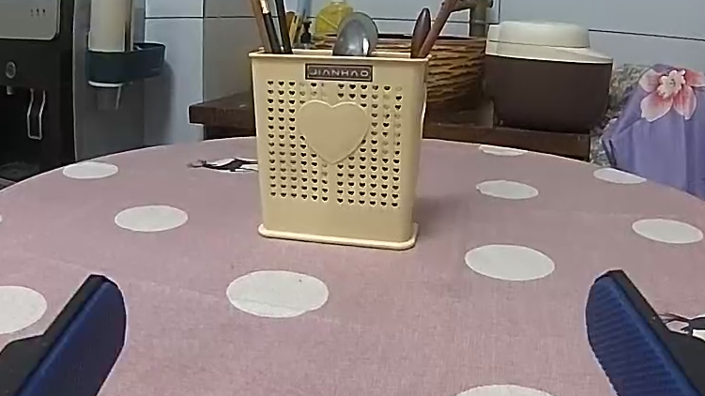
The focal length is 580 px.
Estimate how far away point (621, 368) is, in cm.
9.2
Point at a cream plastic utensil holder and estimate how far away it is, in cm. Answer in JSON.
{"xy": [336, 123], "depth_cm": 45.7}
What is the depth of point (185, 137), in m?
1.279
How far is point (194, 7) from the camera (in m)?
1.225
